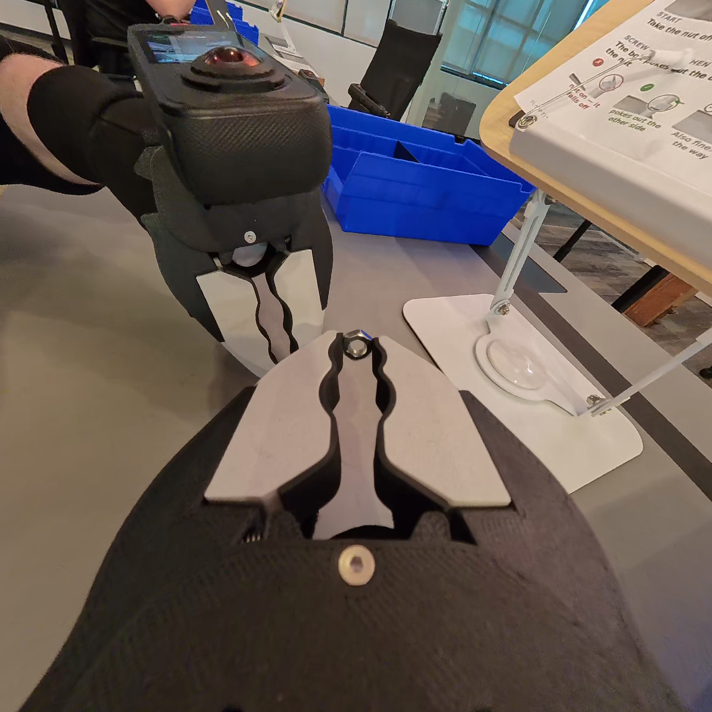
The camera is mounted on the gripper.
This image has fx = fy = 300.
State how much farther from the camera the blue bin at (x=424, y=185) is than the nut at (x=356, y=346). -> The gap is 239 mm.
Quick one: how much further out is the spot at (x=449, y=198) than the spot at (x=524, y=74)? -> Depth difference is 160 mm.
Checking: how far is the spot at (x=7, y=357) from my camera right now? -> The depth is 194 mm.
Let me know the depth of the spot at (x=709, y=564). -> The depth is 216 mm.
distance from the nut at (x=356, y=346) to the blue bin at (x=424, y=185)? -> Roughly 334 mm in a straight line.
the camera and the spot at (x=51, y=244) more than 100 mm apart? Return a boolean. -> true
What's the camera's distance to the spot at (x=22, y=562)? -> 135 mm.
